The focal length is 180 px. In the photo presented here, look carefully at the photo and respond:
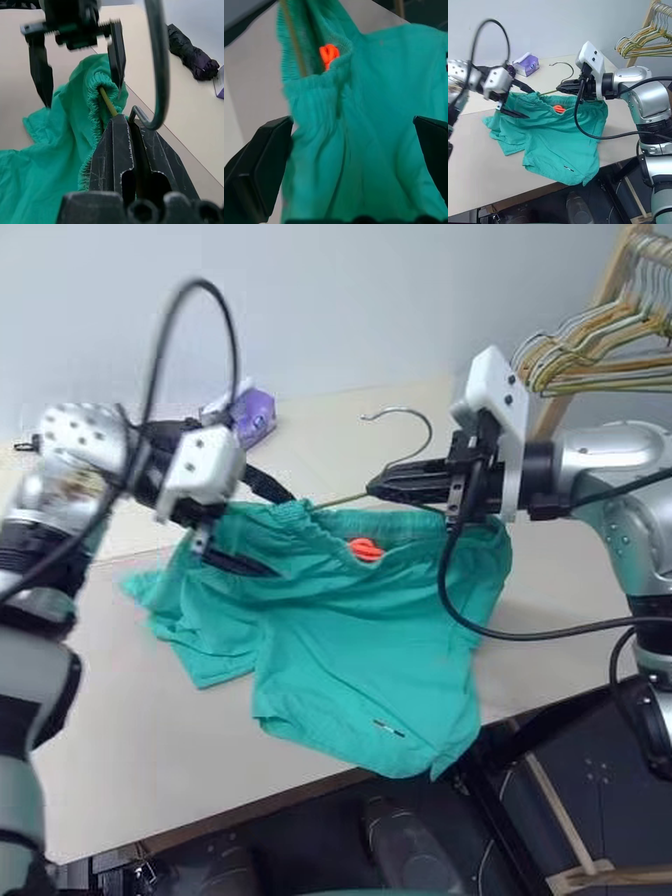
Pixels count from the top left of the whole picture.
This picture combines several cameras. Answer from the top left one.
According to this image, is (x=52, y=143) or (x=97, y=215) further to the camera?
(x=52, y=143)

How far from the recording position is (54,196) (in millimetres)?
255

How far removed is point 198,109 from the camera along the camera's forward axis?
45.2cm

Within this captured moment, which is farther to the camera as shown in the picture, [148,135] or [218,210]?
[148,135]

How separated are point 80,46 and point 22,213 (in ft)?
0.723

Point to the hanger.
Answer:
(158, 66)

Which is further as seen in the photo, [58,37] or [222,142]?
[222,142]

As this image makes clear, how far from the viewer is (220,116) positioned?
1.470 ft

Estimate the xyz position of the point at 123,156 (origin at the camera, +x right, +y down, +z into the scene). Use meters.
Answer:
(0.004, 0.015, 0.063)

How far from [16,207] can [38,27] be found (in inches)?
8.74

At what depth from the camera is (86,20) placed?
18.6 cm

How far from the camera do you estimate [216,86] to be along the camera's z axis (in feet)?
1.691

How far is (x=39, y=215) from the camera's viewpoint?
0.235 metres

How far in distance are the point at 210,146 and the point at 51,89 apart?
0.335 meters

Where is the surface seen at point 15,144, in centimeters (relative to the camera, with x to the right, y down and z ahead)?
(-15.7, 5.3, 30.1)

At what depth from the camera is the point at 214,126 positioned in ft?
1.381

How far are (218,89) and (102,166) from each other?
529mm

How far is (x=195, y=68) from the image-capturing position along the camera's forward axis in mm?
527
